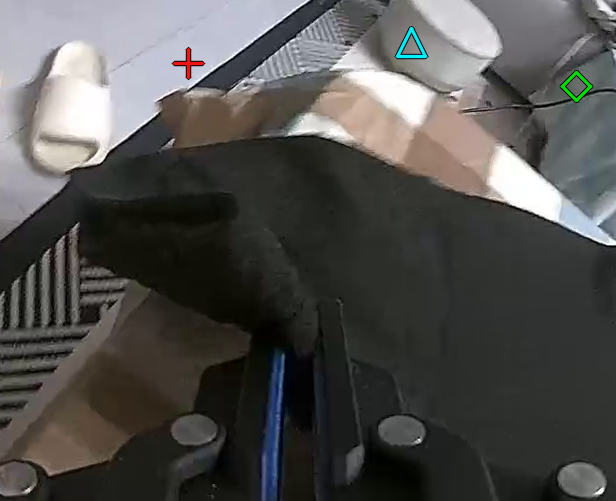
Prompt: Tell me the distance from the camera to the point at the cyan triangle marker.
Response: 1.49 m.

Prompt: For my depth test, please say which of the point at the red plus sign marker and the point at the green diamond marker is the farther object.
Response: The point at the green diamond marker.

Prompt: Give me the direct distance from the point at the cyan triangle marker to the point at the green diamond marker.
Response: 0.54 m.

